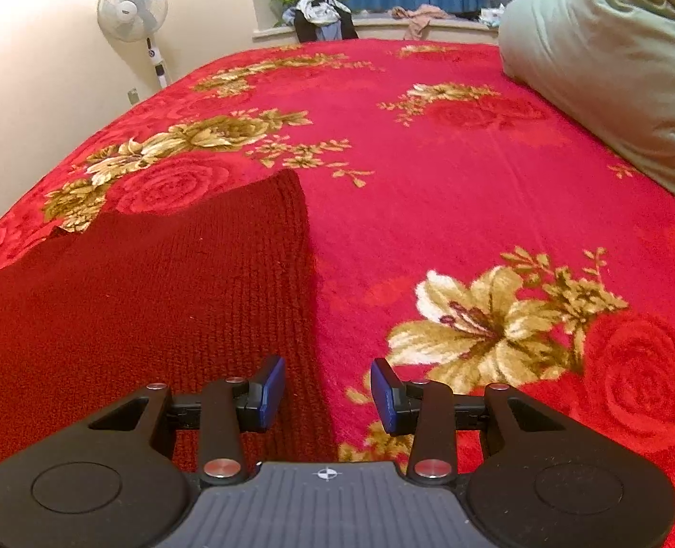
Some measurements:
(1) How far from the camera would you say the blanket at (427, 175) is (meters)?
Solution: 0.395 meters.
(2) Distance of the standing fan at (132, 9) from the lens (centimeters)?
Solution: 125.2 centimeters.
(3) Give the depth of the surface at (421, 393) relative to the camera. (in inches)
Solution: 3.6 inches.
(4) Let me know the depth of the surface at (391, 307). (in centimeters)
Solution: 25.7 centimeters.
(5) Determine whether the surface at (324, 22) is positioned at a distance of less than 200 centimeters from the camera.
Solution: Yes.
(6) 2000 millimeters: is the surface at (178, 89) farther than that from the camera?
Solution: No.
